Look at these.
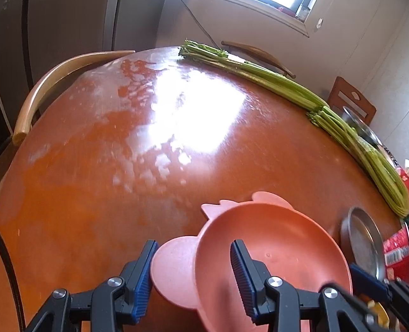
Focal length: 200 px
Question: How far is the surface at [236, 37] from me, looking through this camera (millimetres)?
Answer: 1030 mm from the camera.

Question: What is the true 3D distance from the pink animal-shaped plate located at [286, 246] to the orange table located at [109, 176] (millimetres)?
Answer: That's roughly 173 mm.

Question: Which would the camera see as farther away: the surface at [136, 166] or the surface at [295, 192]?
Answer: The farther one is the surface at [295, 192].

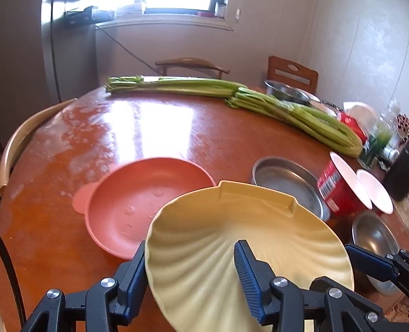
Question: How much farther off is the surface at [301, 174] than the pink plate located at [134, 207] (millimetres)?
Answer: About 95 mm.

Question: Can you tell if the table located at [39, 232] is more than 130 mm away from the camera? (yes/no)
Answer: Yes.

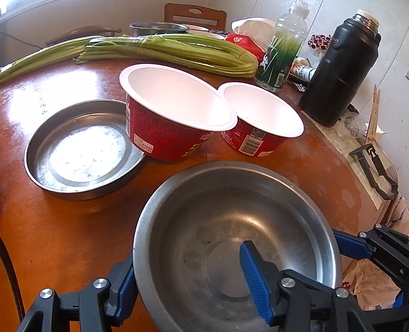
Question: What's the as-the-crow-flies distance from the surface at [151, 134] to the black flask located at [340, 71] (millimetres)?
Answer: 371 mm

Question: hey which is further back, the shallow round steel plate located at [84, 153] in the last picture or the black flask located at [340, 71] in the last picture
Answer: The black flask, by depth.

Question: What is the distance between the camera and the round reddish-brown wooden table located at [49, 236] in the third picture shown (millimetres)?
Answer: That's 113 mm.

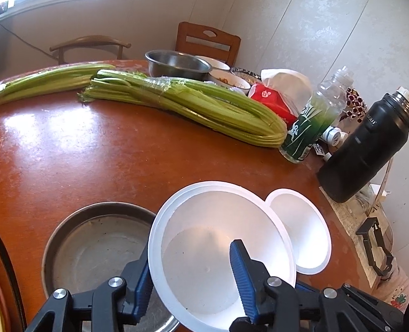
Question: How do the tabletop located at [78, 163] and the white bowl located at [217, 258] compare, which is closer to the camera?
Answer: Closer: the white bowl

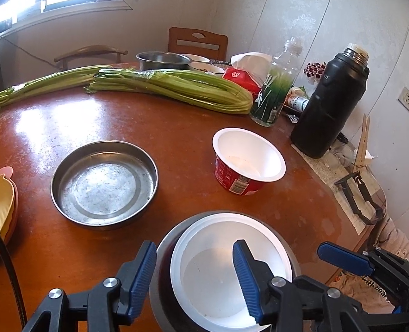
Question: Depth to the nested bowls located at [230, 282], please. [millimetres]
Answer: I'd estimate 166 mm.

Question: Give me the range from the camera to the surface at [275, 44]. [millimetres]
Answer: Depth: 859 mm.

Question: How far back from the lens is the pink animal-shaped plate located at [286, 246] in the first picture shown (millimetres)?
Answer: Maybe 153 mm.

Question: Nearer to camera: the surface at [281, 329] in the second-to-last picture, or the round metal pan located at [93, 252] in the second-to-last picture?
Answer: The surface at [281, 329] in the second-to-last picture is closest.

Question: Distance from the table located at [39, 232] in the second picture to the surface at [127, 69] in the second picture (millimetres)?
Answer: ~1302 mm

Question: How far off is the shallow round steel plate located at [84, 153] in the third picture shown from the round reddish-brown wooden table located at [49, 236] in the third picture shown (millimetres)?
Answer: About 91 mm apart.

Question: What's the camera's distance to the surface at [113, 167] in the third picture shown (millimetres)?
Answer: 170 mm from the camera.

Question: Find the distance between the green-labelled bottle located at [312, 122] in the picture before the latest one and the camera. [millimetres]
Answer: It's roughly 318 mm from the lens.

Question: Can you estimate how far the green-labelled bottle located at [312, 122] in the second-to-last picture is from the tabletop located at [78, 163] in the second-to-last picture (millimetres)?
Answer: I get 385 mm.

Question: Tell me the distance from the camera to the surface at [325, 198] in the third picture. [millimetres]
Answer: Roughly 217 mm.

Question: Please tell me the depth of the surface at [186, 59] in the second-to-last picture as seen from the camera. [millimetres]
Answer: I'd say 463 mm.

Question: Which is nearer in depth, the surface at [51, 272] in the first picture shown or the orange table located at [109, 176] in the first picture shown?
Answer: The surface at [51, 272] in the first picture shown is the nearer one.

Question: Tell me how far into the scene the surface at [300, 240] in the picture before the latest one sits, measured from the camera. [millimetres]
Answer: 228 mm from the camera.

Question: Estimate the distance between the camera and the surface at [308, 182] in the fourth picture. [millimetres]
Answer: Around 356 mm.

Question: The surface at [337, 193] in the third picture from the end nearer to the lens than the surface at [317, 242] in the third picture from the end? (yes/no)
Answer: No.

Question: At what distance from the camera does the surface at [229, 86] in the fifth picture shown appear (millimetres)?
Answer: 412 mm or so.

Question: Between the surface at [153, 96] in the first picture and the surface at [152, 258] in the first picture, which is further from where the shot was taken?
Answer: That's the surface at [153, 96] in the first picture.

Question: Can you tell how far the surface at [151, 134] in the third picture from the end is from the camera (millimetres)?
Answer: Its depth is about 144 mm.

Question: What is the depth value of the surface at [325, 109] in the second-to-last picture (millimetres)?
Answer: Close to 294 mm.

